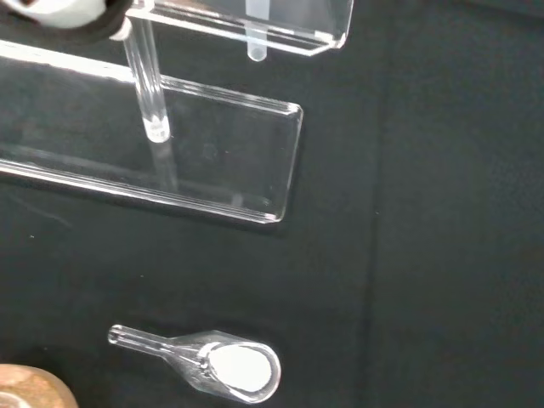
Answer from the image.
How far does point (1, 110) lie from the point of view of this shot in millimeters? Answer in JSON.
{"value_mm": 367}
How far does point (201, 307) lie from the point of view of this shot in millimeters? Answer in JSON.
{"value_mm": 336}
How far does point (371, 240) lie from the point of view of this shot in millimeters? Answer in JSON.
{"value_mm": 366}
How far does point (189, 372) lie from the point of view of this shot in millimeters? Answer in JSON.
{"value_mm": 316}
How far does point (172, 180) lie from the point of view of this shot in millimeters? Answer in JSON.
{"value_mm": 364}
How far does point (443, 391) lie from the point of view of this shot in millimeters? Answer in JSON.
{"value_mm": 336}
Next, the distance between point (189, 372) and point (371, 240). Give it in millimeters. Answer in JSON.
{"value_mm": 151}
